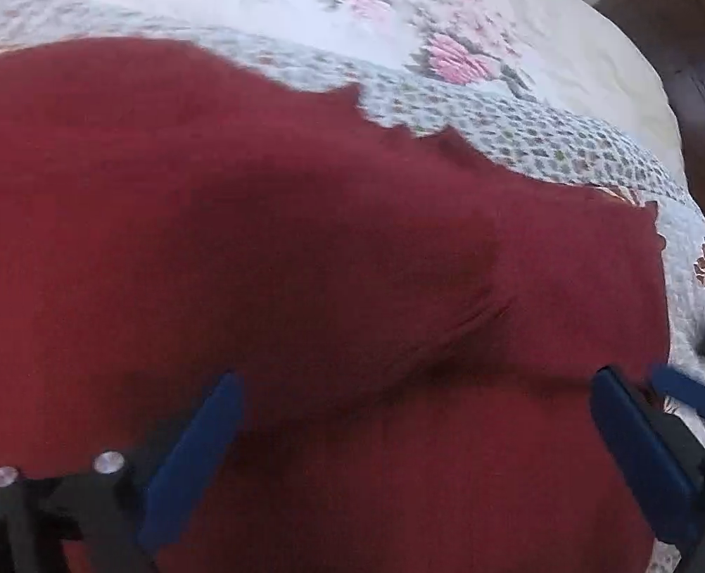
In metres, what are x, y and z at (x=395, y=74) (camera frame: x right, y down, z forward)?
(0.043, -0.236, 0.440)

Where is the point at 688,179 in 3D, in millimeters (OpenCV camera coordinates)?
(889, -272, 871)

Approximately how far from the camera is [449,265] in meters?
0.214

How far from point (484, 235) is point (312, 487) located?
15.8 centimetres

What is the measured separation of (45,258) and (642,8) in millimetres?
1661

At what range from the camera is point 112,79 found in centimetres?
18.8

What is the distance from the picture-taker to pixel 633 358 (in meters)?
0.265

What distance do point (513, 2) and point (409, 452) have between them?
1.025m

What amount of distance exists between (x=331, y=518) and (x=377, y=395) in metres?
0.060

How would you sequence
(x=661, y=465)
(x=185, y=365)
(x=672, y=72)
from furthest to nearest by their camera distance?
(x=672, y=72) > (x=185, y=365) > (x=661, y=465)

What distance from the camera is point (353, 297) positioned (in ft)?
0.634

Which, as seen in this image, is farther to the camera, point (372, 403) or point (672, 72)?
point (672, 72)

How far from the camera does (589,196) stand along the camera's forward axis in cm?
33.6

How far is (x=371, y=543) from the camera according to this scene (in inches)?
6.63

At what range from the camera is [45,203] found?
161 mm

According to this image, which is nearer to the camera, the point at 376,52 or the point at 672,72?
the point at 376,52

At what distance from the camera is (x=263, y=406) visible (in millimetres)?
171

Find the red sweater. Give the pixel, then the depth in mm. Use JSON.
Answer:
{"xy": [204, 224], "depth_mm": 184}
